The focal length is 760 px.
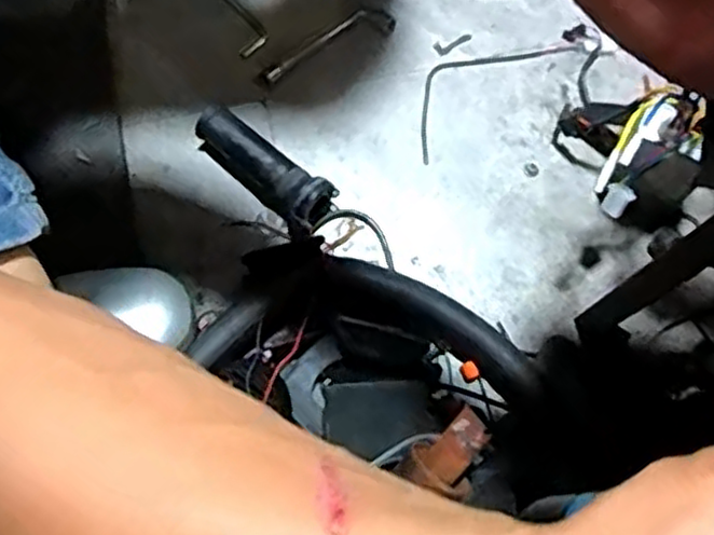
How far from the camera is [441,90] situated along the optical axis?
0.692 meters

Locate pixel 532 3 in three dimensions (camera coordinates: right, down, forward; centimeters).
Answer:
(16.8, -25.3, 72.5)

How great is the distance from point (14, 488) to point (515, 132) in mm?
585

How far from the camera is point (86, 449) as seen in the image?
0.563 ft

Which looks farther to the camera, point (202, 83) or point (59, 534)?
point (202, 83)

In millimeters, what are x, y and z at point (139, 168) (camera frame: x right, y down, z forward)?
(-190, -86, 662)

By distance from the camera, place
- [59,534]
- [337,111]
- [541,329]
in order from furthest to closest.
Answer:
[337,111]
[541,329]
[59,534]

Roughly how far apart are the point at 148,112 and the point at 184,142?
4.7 centimetres

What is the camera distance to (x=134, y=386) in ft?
0.620

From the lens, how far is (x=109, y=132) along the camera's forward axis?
26.20 inches

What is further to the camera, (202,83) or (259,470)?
(202,83)

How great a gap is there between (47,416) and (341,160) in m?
0.510

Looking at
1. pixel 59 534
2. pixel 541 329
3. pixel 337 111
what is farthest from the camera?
pixel 337 111

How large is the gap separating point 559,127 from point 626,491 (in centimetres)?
53.6

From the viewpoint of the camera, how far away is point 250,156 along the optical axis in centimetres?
63.8

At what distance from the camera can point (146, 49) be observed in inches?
27.96

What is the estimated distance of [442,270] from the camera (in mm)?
639

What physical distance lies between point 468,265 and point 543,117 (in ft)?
0.521

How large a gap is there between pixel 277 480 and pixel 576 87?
601 mm

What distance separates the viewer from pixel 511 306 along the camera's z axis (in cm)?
63.0

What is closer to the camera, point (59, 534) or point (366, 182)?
point (59, 534)

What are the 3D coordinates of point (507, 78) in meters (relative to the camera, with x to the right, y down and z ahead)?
(0.138, -0.174, 0.696)

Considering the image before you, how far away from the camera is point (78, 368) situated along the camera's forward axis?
0.612 ft
